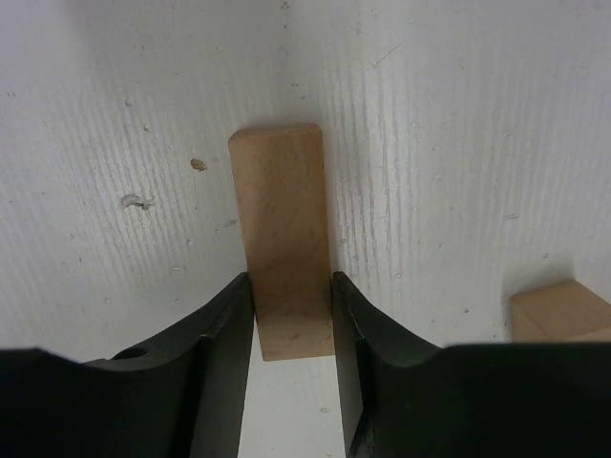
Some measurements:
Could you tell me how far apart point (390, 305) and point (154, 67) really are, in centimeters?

12.6 centimeters

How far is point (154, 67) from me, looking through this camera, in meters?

0.120 meters

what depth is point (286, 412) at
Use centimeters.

18.2 centimeters

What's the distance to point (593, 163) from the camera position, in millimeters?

140 millimeters

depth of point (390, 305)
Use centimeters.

16.1 centimeters

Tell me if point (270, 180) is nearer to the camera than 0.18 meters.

yes

